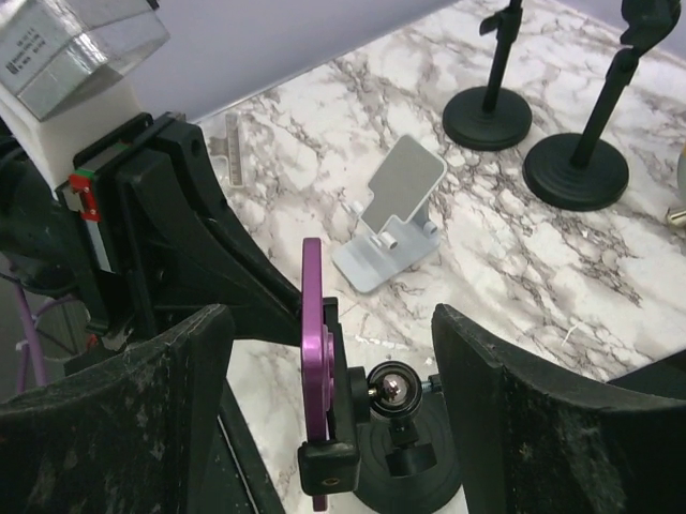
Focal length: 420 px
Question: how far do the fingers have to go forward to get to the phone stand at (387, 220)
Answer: Approximately 205 millimeters

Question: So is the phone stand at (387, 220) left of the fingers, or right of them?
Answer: Right

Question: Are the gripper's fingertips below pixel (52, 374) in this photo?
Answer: No

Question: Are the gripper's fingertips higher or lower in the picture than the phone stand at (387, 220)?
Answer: Lower

